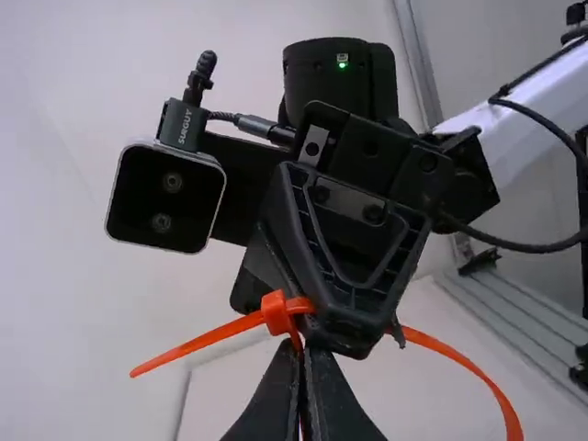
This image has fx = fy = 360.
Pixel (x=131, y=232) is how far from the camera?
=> 0.143 m.
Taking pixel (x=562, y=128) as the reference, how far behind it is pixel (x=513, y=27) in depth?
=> 0.539 m.
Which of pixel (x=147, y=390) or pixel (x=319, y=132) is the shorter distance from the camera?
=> Pixel (x=319, y=132).
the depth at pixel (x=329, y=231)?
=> 0.131 m.
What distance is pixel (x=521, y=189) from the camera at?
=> 0.935 m.
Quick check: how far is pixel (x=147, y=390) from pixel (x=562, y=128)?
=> 0.803 m.
